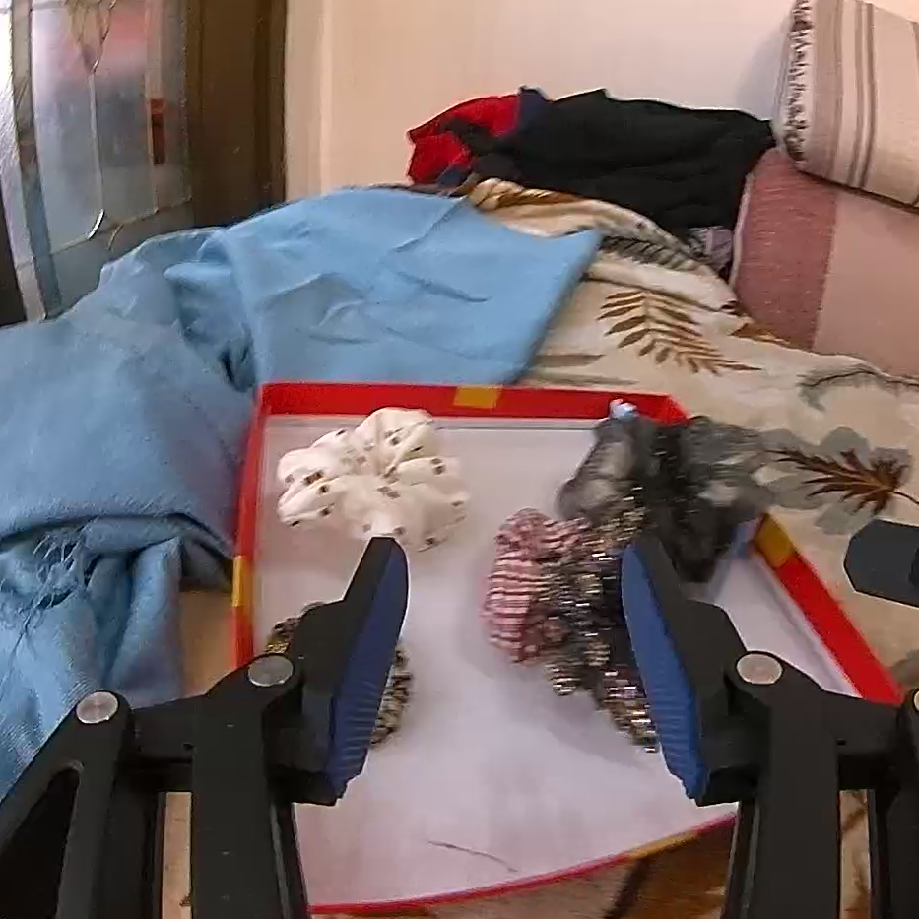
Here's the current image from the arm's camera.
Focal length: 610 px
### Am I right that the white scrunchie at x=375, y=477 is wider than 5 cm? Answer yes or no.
yes

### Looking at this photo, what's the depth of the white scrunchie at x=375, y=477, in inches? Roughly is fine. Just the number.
10

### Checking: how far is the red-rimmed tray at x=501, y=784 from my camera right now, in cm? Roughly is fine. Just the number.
19

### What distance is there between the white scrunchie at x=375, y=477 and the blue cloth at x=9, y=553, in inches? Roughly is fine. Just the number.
7

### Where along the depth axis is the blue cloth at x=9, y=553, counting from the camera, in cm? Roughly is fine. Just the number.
20

